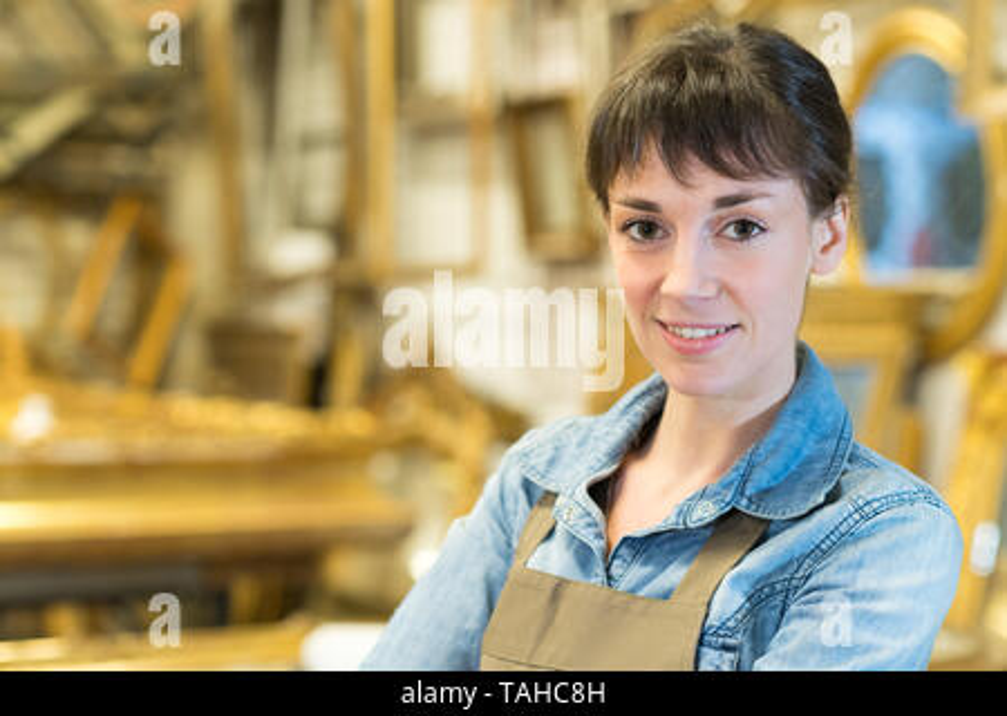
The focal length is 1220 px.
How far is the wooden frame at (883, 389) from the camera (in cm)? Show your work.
Edge pixels: (890, 322), (891, 458)
Actual size ≈ 27.8 cm
Size in pixels = √((891 − 890)² + (458 − 322)²) = 136 px
Distance = focal length × actual size ÷ size in pixels = 1220 × 27.8 ÷ 136 = 249.4 cm
